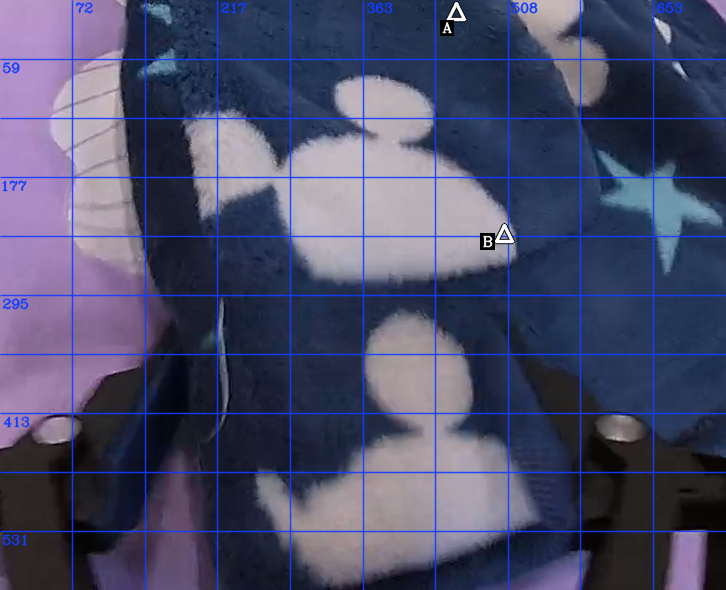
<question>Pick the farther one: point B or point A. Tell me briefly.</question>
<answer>point A</answer>
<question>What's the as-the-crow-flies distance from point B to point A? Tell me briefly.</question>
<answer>Roughly 82mm.</answer>
